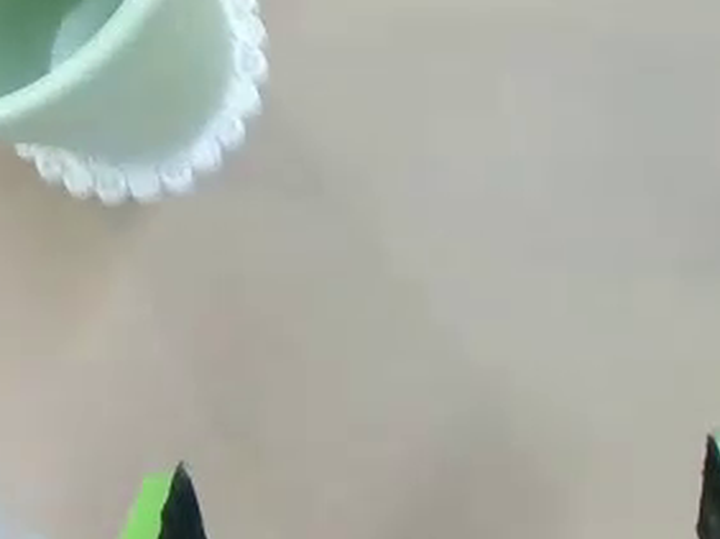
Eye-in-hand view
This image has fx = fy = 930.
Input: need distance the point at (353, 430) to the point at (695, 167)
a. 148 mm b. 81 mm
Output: a
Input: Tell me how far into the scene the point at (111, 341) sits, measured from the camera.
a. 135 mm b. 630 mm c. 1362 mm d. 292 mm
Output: d
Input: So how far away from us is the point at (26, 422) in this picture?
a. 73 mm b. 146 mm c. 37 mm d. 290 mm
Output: d
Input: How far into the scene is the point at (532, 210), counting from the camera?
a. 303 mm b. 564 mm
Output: a
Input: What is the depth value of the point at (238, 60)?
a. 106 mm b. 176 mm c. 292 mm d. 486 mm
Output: c
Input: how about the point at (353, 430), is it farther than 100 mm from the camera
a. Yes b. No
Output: a
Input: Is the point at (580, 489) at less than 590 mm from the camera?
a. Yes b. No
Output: a
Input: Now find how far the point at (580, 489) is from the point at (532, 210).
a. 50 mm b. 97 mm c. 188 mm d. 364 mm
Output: b
